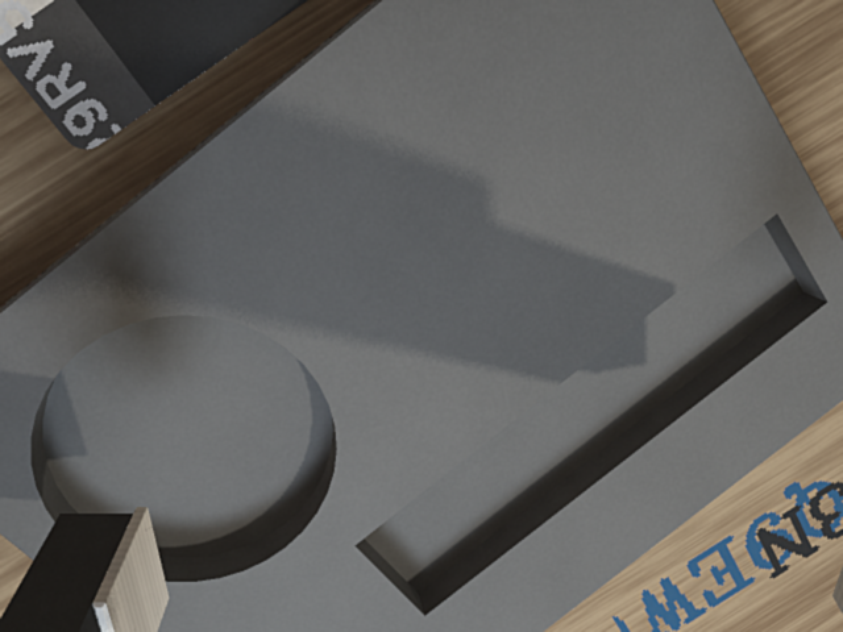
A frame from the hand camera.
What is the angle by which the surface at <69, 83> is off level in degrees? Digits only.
0
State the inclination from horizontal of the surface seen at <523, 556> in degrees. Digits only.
0
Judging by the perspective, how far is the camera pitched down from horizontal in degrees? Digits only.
69
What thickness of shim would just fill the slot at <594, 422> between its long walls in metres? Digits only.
0.02
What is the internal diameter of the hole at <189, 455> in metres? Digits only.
0.05
